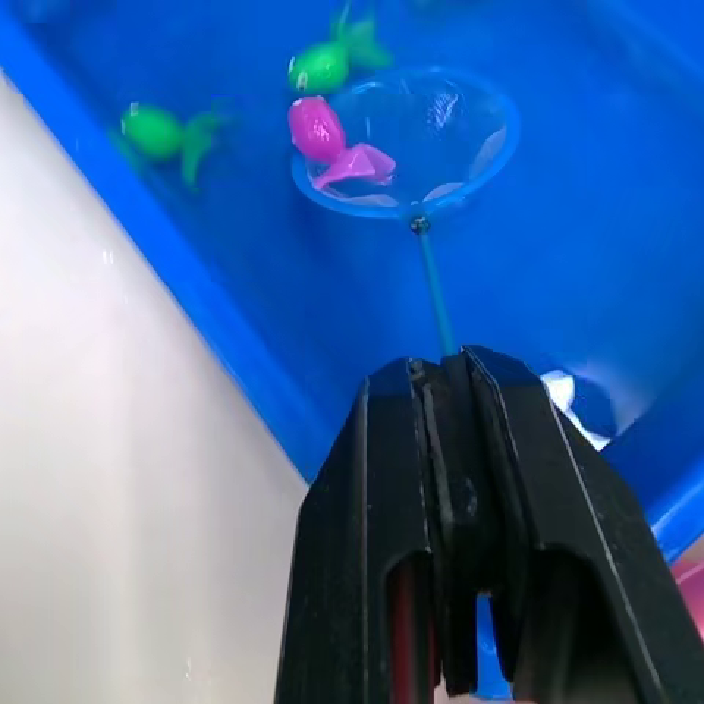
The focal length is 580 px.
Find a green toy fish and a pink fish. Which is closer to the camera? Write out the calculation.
Green toy fish: pixel (319, 72), depth ≈ 19.9 cm
Pink fish: pixel (319, 138), depth ≈ 17.6 cm
Comparison: 17.6 < 19.9
Closer: pink fish
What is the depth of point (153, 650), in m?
0.178
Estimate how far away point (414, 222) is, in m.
0.180
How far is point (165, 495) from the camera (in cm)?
19.1
